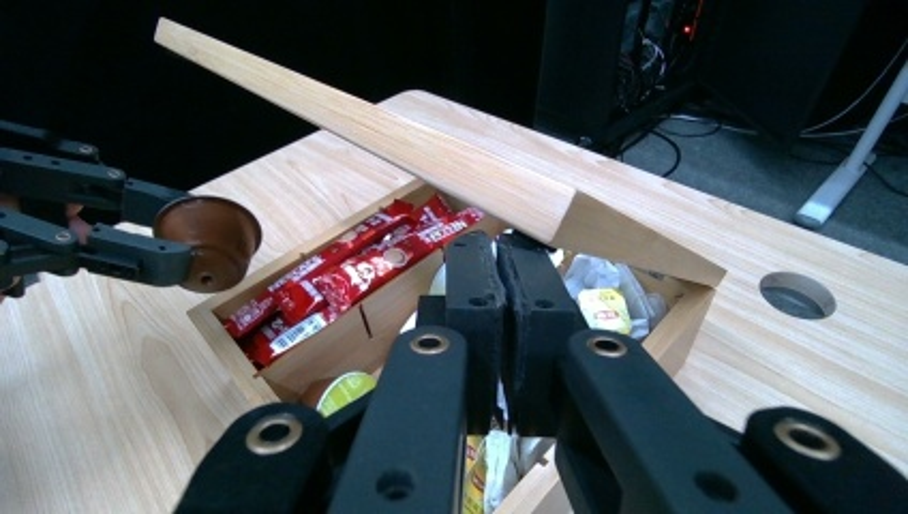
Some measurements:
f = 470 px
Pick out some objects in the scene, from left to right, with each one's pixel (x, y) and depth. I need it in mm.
- red snack packet: [277, 337], 269 mm
- red snack packet: [296, 300], 284 mm
- red snack packet: [345, 283], 289 mm
- wooden box: [362, 337], 299 mm
- red snack packet: [371, 230], 332 mm
- yellow snack packet: [602, 309], 285 mm

